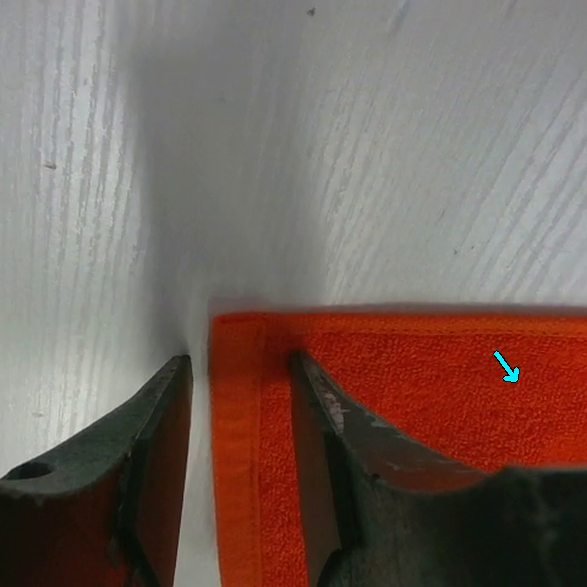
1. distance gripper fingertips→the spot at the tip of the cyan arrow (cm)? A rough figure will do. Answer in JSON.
{"estimate_cm": 8}
